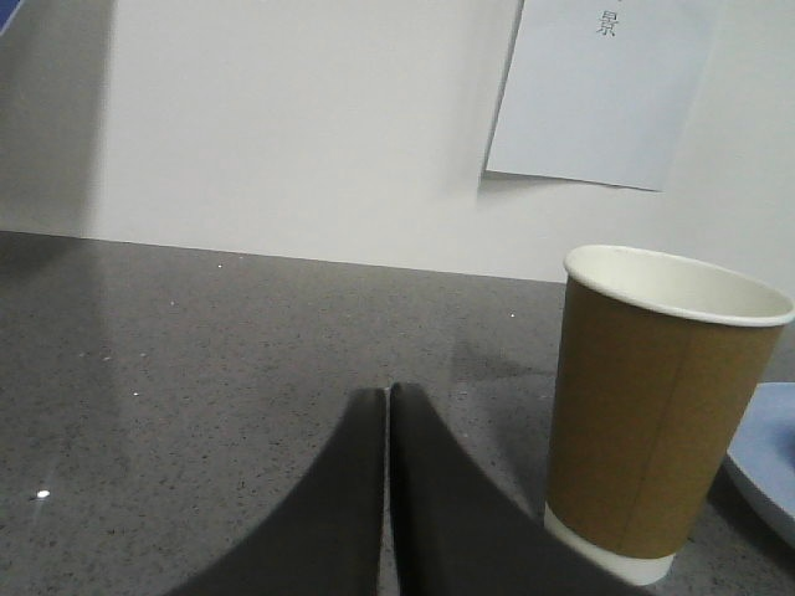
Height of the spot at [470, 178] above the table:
105 mm
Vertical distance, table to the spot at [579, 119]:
177 mm
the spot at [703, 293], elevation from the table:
116 mm
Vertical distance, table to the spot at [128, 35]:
204 mm
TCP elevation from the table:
129 mm
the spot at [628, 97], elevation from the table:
204 mm
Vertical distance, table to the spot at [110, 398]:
0 mm
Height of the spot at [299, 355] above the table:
0 mm
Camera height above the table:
193 mm
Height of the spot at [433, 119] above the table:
161 mm
